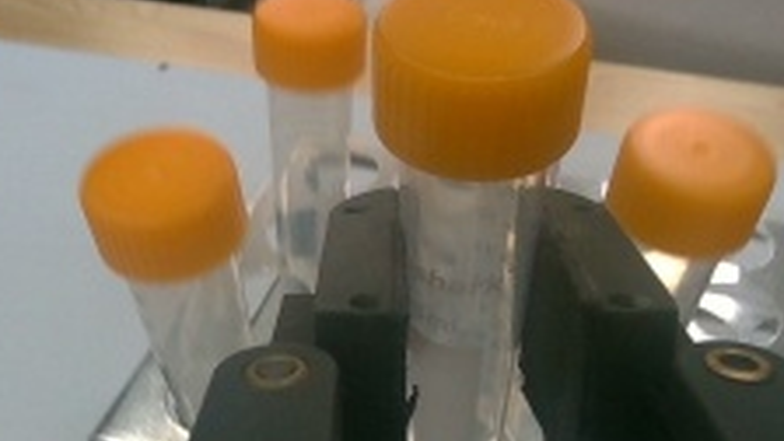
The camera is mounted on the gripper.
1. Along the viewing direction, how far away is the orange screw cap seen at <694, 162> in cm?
10.3
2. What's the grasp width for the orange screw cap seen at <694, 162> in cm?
2.0
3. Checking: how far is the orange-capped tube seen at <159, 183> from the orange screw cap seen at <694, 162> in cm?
7.2
